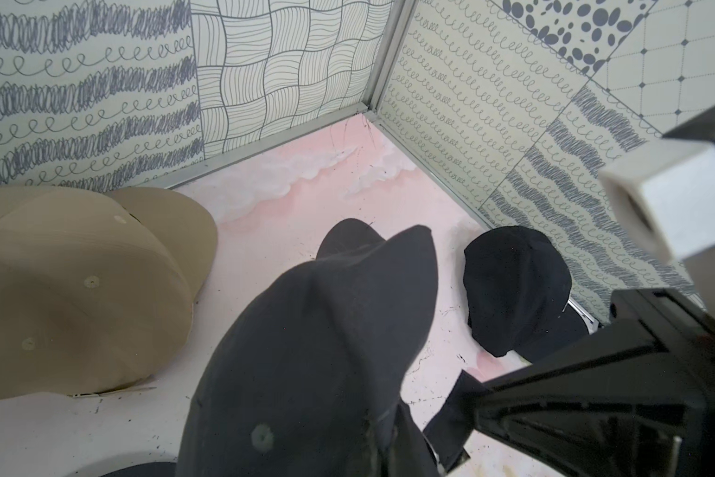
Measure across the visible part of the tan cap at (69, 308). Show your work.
Actual size: about 15.9 cm
Edge pixels: (69, 188), (69, 394)
Apparent size = 394 - 188 = 206 px
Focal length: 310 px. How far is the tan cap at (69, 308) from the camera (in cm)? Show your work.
Depth = focal length * actual size / apparent size = 310 * 15.9 / 206 = 23.9 cm
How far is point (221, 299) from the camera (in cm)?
36.6
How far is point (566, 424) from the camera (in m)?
0.127
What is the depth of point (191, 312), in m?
0.322
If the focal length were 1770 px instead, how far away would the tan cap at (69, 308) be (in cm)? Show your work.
Depth = focal length * actual size / apparent size = 1770 * 15.9 / 206 = 136.6 cm
